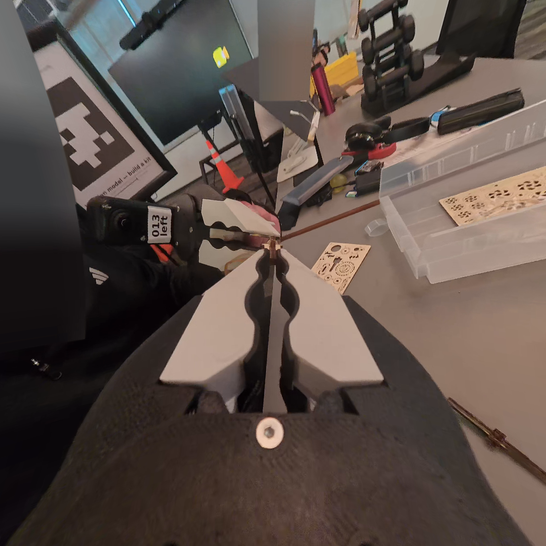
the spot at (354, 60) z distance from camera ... 1.31 meters
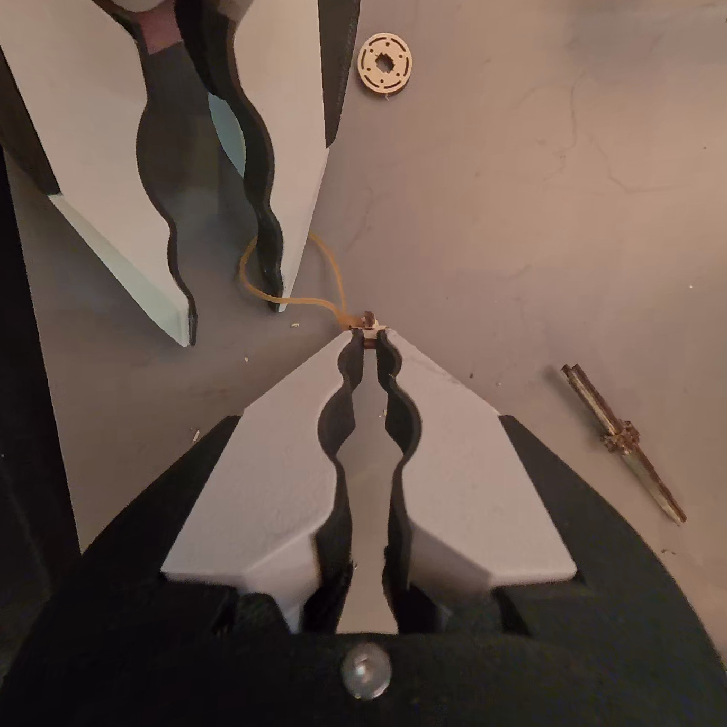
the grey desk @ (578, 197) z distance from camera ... 0.17 meters
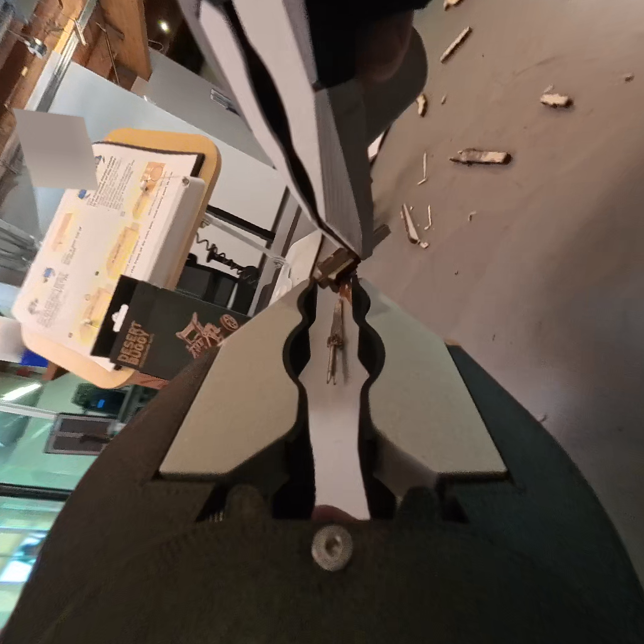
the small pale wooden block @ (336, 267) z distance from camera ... 0.14 meters
